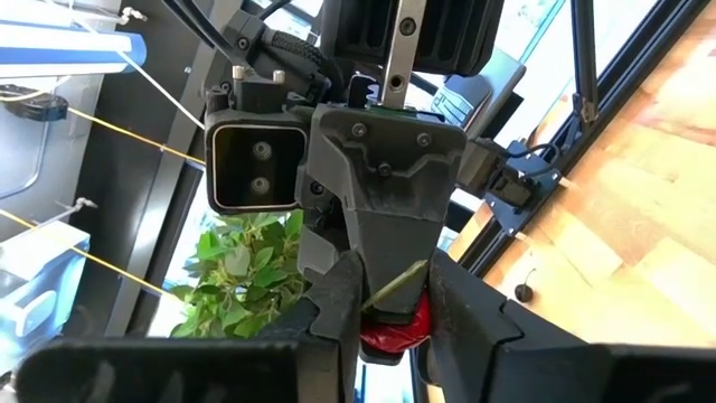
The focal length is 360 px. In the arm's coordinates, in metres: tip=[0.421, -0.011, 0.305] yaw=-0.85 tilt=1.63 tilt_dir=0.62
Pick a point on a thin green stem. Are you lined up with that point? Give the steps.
Thin green stem: at (398, 284)
Where the gripper would land if it went straight down: (394, 268)
Offset right in the picture ≈ 0.000 m
Offset up in the picture ≈ -0.011 m
Picture right, in the arm's axes = (cos(yaw), sin(yaw)) = (cos(-0.85), sin(-0.85)) = (0.660, -0.751)
Picture up, in the arm's axes = (-sin(yaw), cos(yaw)) = (0.751, 0.660)
Move = offset right × picture right + offset up × picture up = 0.000 × (0.660, -0.751) + (-0.011) × (0.751, 0.660) = (-0.008, -0.007) m
New position = tip + move = (0.421, -0.011) + (-0.008, -0.007) = (0.413, -0.018) m
Length of the move = √((-0.008)² + (-0.007)²) = 0.011 m
Lined up (within 0.02 m)? 0.011 < 0.02, so yes
